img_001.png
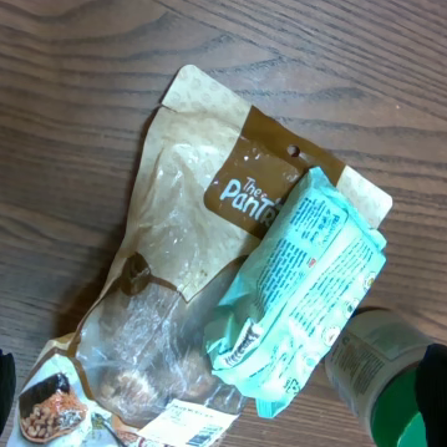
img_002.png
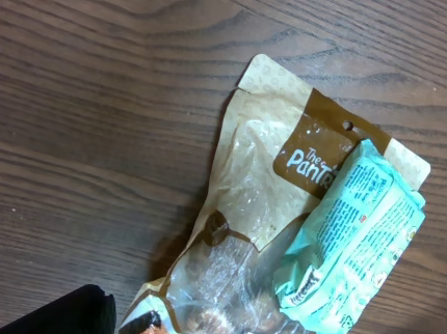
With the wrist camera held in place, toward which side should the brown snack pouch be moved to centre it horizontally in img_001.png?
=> right
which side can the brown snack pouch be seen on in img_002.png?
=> right
